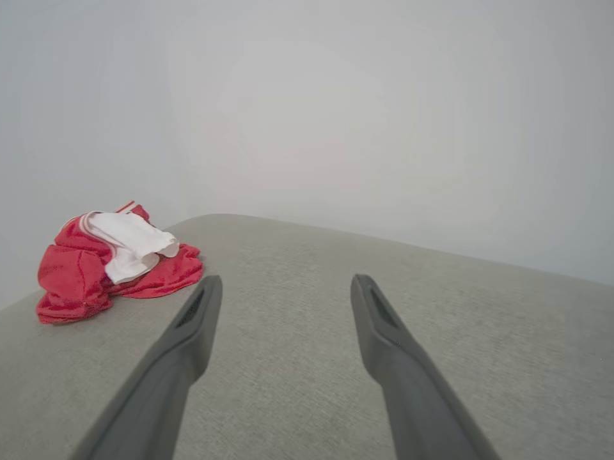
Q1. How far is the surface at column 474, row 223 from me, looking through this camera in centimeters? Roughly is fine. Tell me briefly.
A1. Around 51 cm.

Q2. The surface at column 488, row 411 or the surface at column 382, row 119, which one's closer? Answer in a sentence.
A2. The surface at column 488, row 411 is nearer.

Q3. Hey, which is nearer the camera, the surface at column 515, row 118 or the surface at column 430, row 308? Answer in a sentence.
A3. The closer one is the surface at column 430, row 308.

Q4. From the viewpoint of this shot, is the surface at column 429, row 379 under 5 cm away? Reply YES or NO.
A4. NO.

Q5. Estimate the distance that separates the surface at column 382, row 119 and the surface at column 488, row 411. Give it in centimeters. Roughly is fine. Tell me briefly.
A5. About 42 cm apart.

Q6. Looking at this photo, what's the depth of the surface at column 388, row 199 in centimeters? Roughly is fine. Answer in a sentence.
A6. I'd estimate 57 cm.

